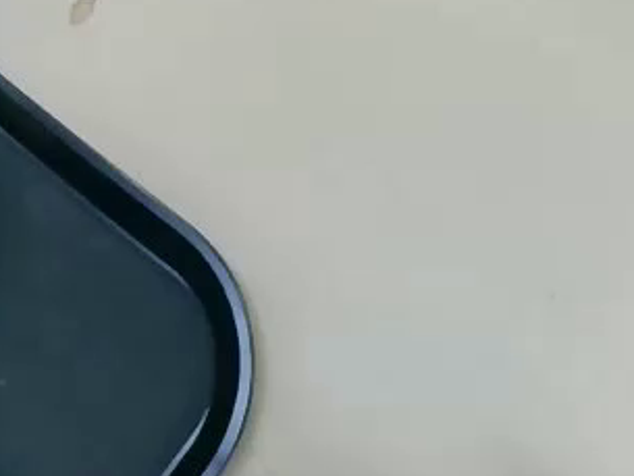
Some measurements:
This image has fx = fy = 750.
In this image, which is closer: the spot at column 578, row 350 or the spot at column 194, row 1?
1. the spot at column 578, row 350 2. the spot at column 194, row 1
1
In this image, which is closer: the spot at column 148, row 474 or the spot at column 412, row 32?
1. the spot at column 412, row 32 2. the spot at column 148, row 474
2
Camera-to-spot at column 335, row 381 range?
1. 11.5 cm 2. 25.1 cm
2
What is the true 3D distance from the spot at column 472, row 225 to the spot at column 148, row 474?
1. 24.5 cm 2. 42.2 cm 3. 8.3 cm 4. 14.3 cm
4
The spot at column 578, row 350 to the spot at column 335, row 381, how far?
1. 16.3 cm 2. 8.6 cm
2
